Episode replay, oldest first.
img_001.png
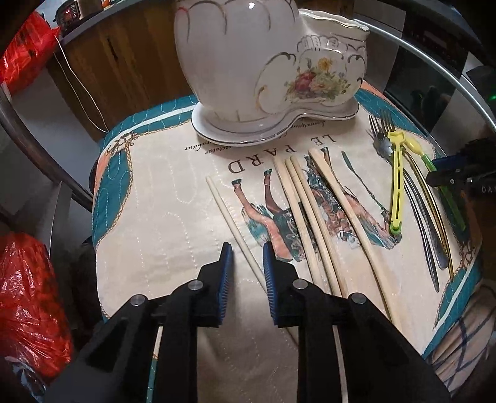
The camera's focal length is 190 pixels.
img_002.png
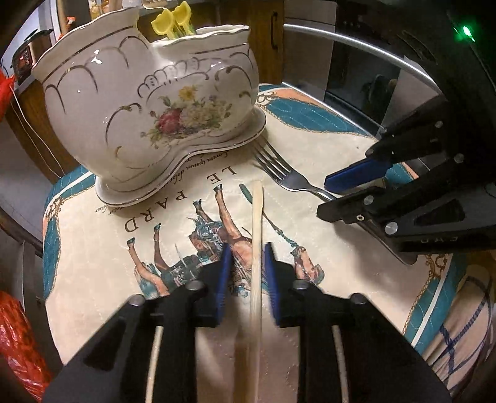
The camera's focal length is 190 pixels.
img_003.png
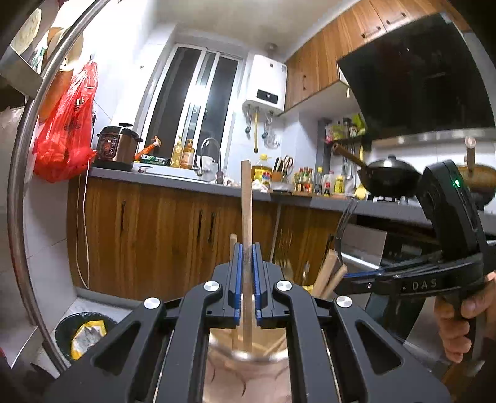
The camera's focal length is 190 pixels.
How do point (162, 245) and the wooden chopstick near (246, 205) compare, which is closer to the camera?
The wooden chopstick near (246, 205).
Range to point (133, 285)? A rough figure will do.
85 cm.
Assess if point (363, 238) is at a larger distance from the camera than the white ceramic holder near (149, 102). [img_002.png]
Yes.
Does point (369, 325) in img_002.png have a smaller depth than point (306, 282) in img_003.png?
Yes.
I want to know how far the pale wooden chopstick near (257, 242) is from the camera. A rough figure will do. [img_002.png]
13 cm.
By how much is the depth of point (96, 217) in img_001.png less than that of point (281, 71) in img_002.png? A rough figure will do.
41 cm.
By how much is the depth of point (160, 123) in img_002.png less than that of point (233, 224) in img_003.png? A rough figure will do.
90 cm.
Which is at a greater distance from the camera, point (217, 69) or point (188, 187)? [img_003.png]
Point (217, 69).
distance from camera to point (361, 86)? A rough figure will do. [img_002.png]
35 cm.
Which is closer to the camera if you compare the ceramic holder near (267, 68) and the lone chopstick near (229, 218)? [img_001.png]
The ceramic holder.
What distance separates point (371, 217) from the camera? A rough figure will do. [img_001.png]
13 cm.
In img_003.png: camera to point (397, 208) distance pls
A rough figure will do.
40 cm.
